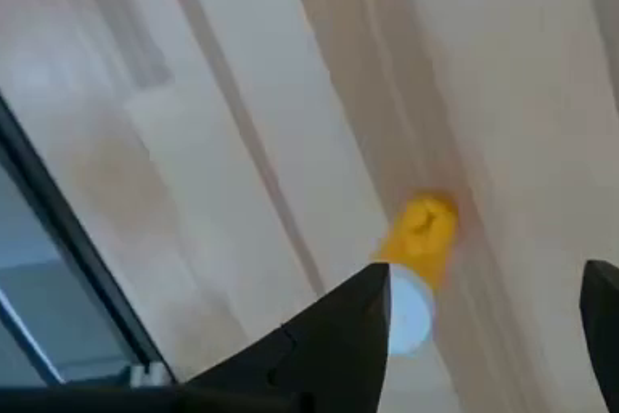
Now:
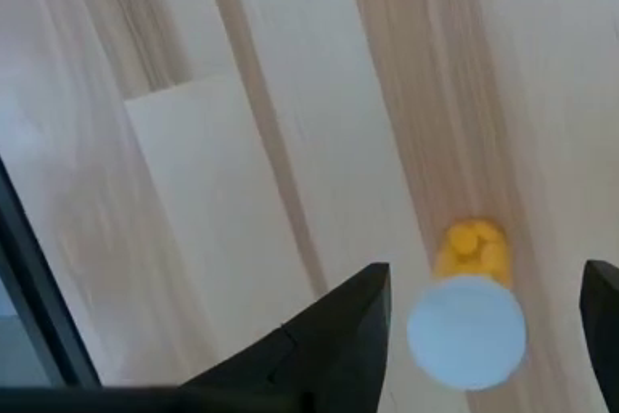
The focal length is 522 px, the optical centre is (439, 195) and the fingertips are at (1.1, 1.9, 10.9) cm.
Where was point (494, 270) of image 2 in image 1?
[443, 240]
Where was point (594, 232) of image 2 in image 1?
[535, 200]
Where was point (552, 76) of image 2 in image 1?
[484, 64]
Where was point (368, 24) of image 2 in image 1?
[315, 27]
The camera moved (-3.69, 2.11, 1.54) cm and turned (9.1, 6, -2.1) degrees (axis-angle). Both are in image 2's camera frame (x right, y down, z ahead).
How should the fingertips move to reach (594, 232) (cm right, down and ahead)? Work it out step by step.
In image 1: (535, 200)
Lens distortion: small
Corrected for the turn = (535, 200) rotated by (-9.1, -6, 2.1) degrees = (478, 286)
Shift in x = 478 - 594 = -116 px
Pixels from centre = 478 - 439 = 39 px
Depth = (focal length * move right - pixels from centre * move ahead) / shift = (522 * (-3.69) - 39 * 1.54) / (-116) = (-1926.18 - 60.06) / (-116) = -1986.24 / (-116) = 17.1 cm
Right of the camera = (x - centre x) * depth / focal length = (594 - 439) * 17.1 / 522 = 5.1 cm
Down from the camera = (y - centre y) * depth / focal length = (232 - 195) * 17.1 / 522 = 1.2 cm
Offset = (right, down, depth) - fingertips = (5.1, 1.2, 17.1) - (1.1, 1.9, 10.9) = (4.0, -0.7, 6.2) cm
Between the fingers? no
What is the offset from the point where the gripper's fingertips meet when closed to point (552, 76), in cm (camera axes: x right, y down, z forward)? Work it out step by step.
In image 1: (484, 64)
Lens distortion: small
Corrected for the turn = (484, 64) rotated by (-9.1, -6, 2.1) degrees = (432, 151)
Shift in x = 432 - 552 = -120 px
Pixels from centre = 432 - 439 = -7 px
Depth = (focal length * move right - pixels from centre * move ahead) / shift = (522 * (-3.69) - (-7) * 1.54) / (-120) = (-1926.18 - (-10.78)) / (-120) = -1915.4 / (-120) = 16.0 cm
Right of the camera = (x - centre x) * depth / focal length = (552 - 439) * 16.0 / 522 = 3.5 cm
Down from the camera = (y - centre y) * depth / focal length = (76 - 195) * 16.0 / 522 = -3.6 cm
Offset = (right, down, depth) - fingertips = (3.5, -3.6, 16.0) - (1.1, 1.9, 10.9) = (2.4, -5.5, 5.1) cm
Between the fingers? no
